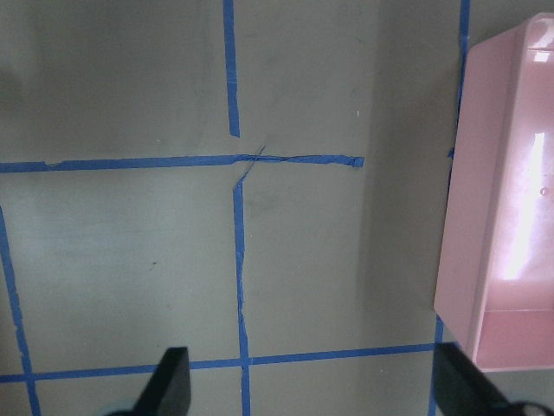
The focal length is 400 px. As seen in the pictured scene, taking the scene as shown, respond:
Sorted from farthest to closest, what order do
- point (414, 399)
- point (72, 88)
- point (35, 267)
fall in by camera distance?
point (414, 399) → point (35, 267) → point (72, 88)

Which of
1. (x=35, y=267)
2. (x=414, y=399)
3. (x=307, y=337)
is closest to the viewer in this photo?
(x=35, y=267)

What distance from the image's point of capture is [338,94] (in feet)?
1.346

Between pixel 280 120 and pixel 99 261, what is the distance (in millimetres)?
243

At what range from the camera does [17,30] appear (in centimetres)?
36.7

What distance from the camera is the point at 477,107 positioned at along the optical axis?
39.1cm

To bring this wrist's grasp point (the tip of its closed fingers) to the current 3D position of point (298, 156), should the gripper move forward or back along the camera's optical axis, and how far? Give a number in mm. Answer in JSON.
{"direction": "forward", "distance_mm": 261}

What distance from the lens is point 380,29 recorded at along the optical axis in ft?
1.310

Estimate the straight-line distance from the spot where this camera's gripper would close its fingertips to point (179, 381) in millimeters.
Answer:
53

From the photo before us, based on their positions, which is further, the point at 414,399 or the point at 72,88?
the point at 414,399

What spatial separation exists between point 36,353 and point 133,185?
0.735 ft

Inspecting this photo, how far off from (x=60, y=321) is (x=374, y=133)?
39.7cm

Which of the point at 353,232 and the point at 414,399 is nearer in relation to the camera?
the point at 353,232

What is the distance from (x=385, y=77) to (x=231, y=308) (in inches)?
11.81

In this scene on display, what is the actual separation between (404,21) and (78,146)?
0.347 meters

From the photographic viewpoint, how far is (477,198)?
0.385 meters

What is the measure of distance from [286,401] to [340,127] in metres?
0.335

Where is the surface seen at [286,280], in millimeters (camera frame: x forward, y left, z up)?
(455, -10, -80)

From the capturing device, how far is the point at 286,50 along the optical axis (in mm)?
395

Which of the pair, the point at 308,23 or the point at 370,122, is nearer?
the point at 308,23

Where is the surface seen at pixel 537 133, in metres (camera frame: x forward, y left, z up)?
(0.438, -0.285, 0.084)

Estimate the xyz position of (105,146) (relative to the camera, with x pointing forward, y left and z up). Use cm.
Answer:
(40.0, 17.2, 6.3)

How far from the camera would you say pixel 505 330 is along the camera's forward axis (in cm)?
45.3

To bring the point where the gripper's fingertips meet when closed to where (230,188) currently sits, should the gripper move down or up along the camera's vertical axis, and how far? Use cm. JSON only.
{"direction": "up", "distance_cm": 8.0}

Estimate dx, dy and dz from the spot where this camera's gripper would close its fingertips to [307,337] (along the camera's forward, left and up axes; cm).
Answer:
(31.5, -2.3, -9.4)

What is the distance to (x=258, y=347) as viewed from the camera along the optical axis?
1.548 ft

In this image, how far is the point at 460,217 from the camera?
41.9 centimetres
